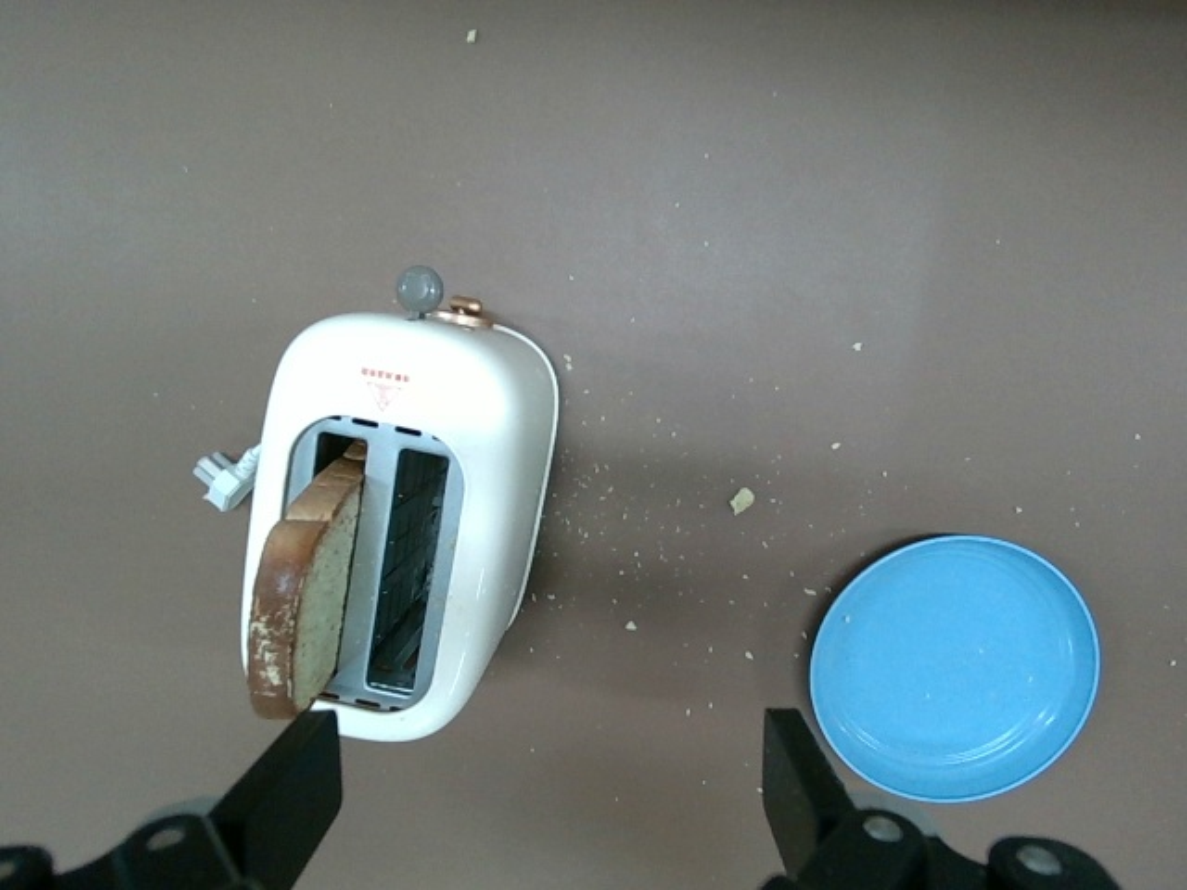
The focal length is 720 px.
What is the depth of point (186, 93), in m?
0.486
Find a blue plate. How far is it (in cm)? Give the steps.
Pixel: (957, 649)
Edges: (811, 669), (1098, 669)
Size in pixels = 1098 - 811 = 287 px
True size: about 19.7 cm
Depth = focal length * true size / size in pixels = 720 * 19.7 / 287 = 49.4 cm
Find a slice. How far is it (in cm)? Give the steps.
Pixel: (303, 579)
Edges: (282, 717), (316, 477)
Size in pixels = sqrt((316 - 282)^2 + (717 - 477)^2) = 242 px
True size: about 10.7 cm
Depth = focal length * true size / size in pixels = 720 * 10.7 / 242 = 31.8 cm
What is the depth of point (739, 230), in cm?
48.1
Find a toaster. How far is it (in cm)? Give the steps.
Pixel: (447, 394)
Edges: (352, 735), (438, 278)
Size in pixels = sqrt((438 - 352)^2 + (735 - 278)^2) = 465 px
True size: about 24.0 cm
Depth = focal length * true size / size in pixels = 720 * 24.0 / 465 = 37.2 cm
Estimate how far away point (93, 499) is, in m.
0.534
